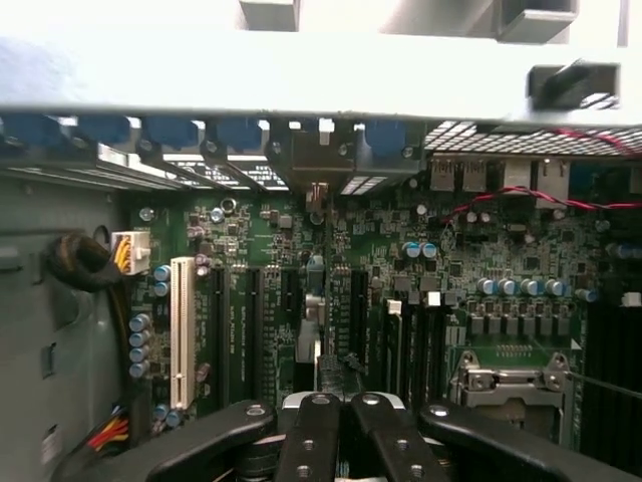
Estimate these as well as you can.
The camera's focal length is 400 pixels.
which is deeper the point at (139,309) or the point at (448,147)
point at (139,309)
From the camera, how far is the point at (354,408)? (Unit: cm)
10.6
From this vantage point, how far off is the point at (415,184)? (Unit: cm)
22.4
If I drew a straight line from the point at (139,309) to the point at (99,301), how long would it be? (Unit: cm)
2.4
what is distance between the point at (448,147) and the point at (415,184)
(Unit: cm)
4.0
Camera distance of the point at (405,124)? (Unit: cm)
10.9
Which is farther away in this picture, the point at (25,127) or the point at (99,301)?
point at (99,301)
